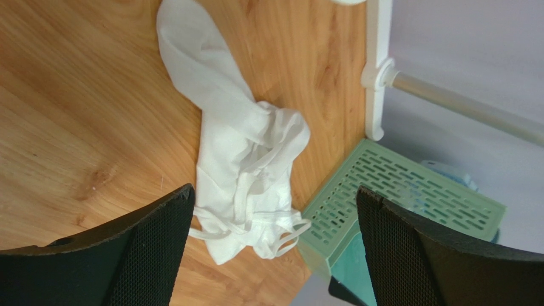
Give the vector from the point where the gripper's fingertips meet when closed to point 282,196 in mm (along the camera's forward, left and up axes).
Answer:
(230, -10, -38)

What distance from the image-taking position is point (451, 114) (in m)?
0.486

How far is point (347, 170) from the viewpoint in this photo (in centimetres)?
55.7

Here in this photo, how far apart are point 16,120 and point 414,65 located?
1.649ft

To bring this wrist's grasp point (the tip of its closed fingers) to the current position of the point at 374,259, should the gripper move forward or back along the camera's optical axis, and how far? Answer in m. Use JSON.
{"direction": "back", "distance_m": 0.030}

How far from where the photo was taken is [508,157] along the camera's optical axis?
0.475 m

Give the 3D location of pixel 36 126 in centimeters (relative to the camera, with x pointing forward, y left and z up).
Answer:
(15.0, 13.2, 1.6)

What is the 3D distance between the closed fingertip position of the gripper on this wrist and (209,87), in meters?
0.098

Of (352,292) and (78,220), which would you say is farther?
(352,292)

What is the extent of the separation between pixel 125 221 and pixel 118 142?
117 mm

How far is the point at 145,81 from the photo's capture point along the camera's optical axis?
0.184 metres

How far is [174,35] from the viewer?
16.8 centimetres

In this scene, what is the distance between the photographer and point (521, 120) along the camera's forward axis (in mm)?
337

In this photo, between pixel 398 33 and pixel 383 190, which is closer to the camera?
pixel 398 33

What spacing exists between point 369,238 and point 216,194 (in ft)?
0.601

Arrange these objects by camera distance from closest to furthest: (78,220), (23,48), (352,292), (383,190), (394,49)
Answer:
(23,48) → (78,220) → (394,49) → (383,190) → (352,292)

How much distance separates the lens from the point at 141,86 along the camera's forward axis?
0.183m

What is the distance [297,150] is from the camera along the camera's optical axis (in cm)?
27.6

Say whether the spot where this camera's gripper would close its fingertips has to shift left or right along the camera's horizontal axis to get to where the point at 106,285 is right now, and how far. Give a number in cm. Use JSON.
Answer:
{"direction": "left", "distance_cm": 4.4}

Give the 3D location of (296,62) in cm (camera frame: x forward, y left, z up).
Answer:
(30.0, -2.3, 10.1)

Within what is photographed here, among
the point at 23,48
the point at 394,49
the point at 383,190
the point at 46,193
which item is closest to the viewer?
the point at 23,48

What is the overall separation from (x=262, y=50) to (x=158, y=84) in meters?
0.103

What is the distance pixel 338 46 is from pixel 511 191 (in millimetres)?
464

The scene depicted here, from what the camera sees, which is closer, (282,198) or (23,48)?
(23,48)

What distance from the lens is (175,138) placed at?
0.225 meters

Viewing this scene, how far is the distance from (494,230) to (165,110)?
51.5 cm

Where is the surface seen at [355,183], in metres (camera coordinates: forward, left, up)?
(0.537, -0.154, -0.055)
